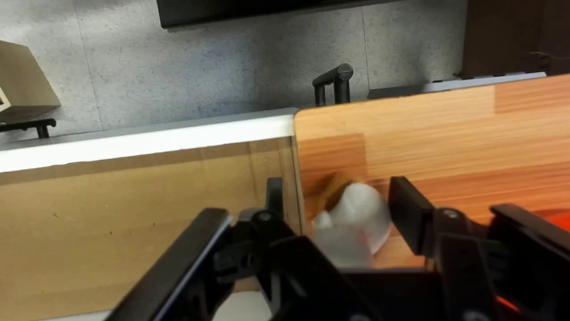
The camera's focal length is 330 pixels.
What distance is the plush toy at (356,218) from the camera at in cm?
16.1 cm

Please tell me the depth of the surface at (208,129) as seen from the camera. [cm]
18.8 cm

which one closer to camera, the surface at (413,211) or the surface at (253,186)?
the surface at (413,211)

